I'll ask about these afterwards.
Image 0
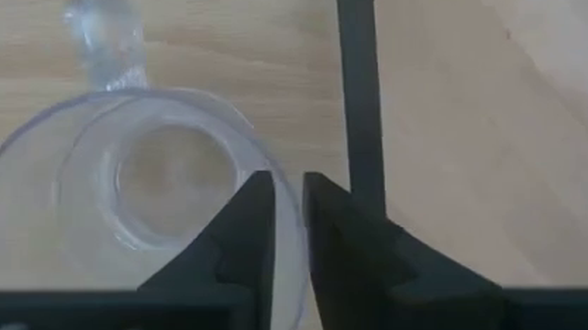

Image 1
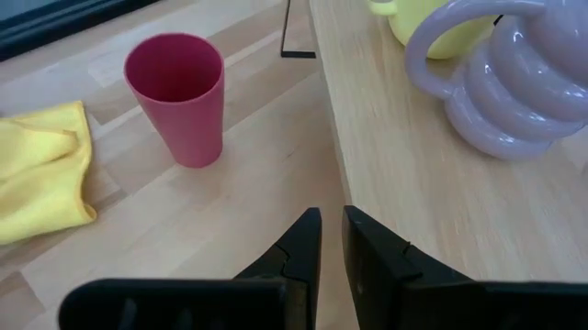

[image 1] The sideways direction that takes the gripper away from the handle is left.
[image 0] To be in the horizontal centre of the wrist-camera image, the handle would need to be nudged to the right.
